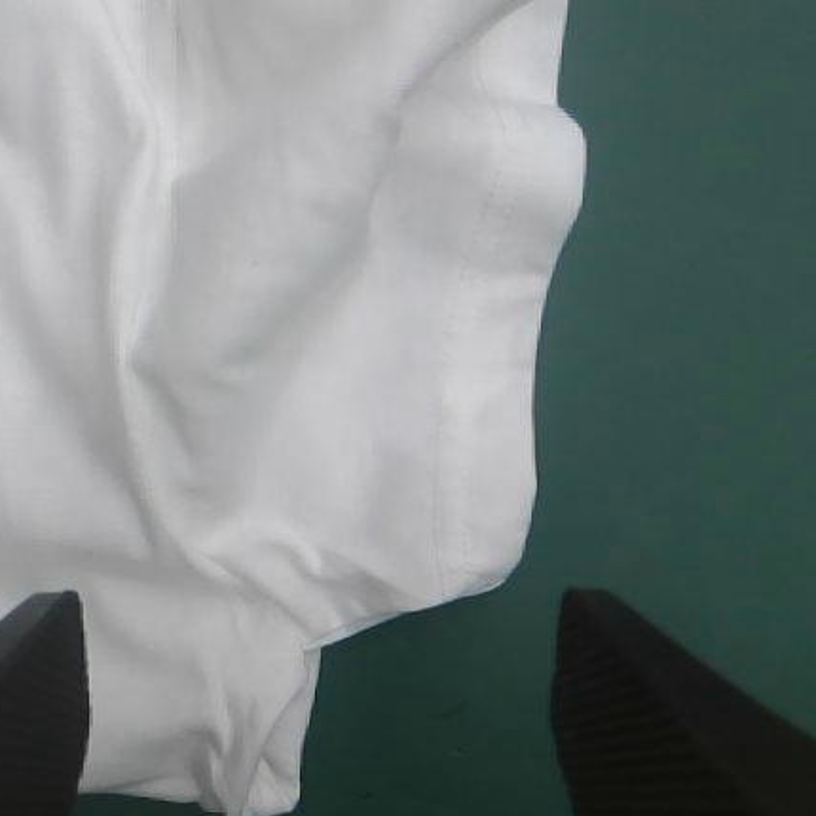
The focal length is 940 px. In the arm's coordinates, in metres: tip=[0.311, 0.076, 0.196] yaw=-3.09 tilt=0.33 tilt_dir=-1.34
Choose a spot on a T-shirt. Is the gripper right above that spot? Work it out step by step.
T-shirt: pixel (78, 287)
Going straight down, the gripper lands at: (334, 527)
Offset right in the picture ≈ -0.064 m
Offset up in the picture ≈ 0.057 m
Picture right, in the arm's axes = (cos(yaw), sin(yaw)) = (cos(-3.09), sin(-3.09)) = (-0.999, -0.052)
Picture up, in the arm's axes = (-sin(yaw), cos(yaw)) = (0.052, -0.999)
Move = offset right * picture right + offset up * picture up = -0.064 * (-0.999, -0.052) + 0.057 * (0.052, -0.999) = (0.067, -0.054) m
Goal = tip + move = (0.311, 0.076) + (0.067, -0.054) = (0.378, 0.022) m
Length of the move = sqrt(0.067^2 + (-0.054)^2) = 0.086 m
Lined up (within 0.02 m)? 0.086 >= 0.02, so no
